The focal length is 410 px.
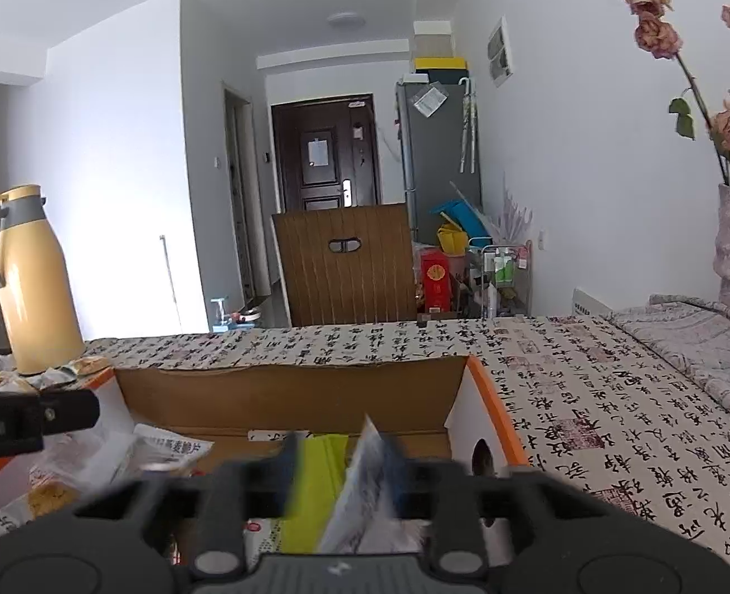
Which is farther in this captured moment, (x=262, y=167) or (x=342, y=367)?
(x=262, y=167)

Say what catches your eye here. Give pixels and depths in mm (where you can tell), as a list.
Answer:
- tilted white packet [368,487]
- lime-green packet [317,476]: 214 mm

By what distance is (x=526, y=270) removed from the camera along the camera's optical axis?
1.96m

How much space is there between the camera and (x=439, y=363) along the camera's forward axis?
316 mm

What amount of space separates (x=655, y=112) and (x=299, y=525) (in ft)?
3.80

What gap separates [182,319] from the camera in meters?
2.75

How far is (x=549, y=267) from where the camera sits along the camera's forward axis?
1700 mm

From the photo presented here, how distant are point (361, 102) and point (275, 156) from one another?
3.846ft

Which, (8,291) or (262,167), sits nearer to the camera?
(8,291)

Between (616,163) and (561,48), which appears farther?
(561,48)

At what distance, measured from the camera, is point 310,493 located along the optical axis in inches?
7.88

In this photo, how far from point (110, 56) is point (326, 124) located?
263.6 centimetres

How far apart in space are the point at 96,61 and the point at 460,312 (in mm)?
3133

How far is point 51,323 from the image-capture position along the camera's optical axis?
0.53 meters

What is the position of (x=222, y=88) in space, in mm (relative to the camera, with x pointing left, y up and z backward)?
(1183, 1827, -3113)

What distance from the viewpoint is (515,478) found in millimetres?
80

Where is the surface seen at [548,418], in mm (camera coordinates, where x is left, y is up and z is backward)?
(-169, -106, -342)

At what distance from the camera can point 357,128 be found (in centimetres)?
450.4
